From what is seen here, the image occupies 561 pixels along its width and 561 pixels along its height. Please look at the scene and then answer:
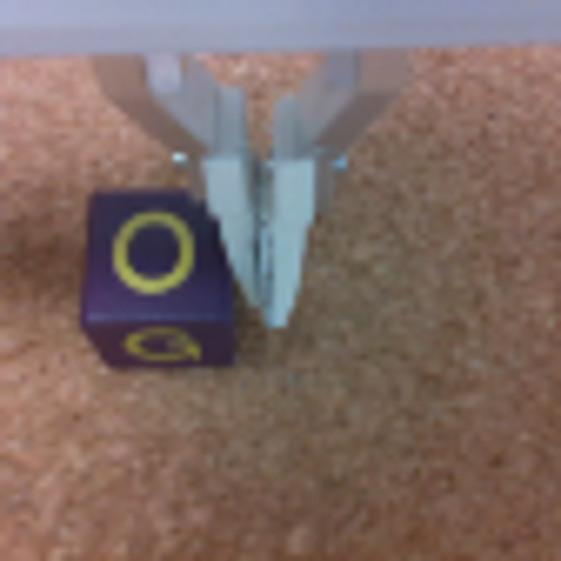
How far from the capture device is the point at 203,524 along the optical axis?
0.574 ft

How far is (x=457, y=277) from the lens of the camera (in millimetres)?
208

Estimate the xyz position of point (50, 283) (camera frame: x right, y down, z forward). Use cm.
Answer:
(-6.7, 0.1, 20.0)

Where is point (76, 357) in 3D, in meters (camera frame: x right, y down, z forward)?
(-0.057, 0.021, 0.191)

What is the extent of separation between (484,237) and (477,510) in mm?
81

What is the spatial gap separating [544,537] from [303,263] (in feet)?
0.315

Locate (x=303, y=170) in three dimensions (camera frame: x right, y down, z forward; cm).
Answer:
(0.4, -3.0, 19.0)

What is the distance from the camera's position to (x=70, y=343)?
19.3 centimetres

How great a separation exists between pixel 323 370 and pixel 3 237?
101mm

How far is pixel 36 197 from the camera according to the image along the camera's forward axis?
212 millimetres

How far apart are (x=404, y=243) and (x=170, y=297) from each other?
0.089 m

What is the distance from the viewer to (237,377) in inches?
7.54

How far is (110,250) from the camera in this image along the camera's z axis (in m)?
0.150

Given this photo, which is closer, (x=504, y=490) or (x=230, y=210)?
(x=504, y=490)

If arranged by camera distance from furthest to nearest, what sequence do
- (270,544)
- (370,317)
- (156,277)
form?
(370,317)
(270,544)
(156,277)

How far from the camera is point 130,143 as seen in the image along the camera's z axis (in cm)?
22.2

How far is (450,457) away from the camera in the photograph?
0.185 metres

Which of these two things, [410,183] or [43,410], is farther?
[410,183]

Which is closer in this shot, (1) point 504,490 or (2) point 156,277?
(2) point 156,277

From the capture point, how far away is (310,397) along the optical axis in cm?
19.0

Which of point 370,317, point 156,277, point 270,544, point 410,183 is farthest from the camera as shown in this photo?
point 410,183

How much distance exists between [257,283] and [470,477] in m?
0.090

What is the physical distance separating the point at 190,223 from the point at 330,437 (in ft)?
0.234
